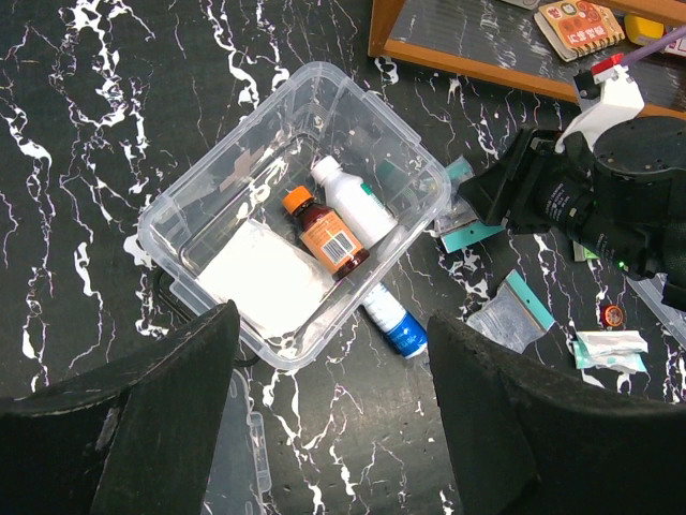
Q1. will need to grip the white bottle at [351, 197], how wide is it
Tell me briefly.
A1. It's about 4.1 cm across.

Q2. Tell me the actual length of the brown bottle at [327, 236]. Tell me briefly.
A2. around 9.7 cm

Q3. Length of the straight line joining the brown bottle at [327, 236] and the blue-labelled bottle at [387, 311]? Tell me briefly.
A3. The distance is about 9.7 cm.

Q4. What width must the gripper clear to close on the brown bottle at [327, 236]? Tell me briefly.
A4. I'd say 4.2 cm.

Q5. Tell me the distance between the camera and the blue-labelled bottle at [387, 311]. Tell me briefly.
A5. It's roughly 42.3 cm from the lens.

